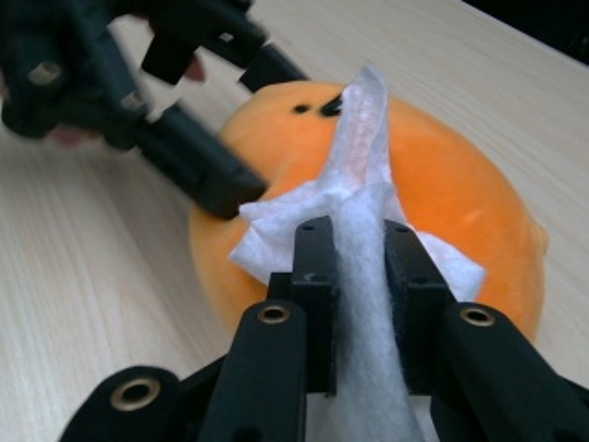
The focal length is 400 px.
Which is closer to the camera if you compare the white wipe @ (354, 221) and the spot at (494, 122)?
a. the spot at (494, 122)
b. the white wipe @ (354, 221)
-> b
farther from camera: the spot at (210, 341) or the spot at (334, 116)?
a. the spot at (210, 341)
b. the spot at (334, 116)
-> a
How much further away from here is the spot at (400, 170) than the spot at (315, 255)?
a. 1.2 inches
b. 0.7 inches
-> a
